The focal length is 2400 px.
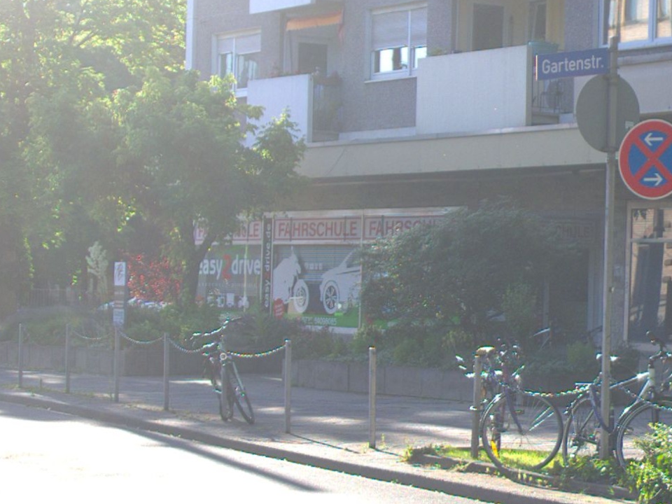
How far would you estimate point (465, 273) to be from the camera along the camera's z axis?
3303 cm

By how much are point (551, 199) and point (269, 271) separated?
36.2ft

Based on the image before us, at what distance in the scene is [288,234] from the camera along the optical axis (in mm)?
49931

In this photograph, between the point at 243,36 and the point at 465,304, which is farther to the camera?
the point at 243,36

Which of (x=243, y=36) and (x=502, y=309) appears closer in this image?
(x=502, y=309)

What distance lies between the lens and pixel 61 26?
65889mm

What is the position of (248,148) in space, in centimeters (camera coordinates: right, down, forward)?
(-152, -180, 4208)

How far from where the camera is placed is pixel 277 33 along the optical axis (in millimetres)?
50872

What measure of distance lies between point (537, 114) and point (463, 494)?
22330mm

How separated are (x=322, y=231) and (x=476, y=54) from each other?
294 inches

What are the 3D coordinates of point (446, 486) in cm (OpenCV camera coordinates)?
(90, 188, 1940)

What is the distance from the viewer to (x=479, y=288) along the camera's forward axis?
33.4m

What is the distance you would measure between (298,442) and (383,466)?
2.57 meters

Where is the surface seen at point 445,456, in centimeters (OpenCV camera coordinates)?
(95, 175, 2064)

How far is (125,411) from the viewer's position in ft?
95.2

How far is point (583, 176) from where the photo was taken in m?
40.6

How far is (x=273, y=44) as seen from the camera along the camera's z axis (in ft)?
167

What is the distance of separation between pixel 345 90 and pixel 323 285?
392 centimetres

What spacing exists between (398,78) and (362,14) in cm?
191

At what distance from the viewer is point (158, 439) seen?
2406 cm
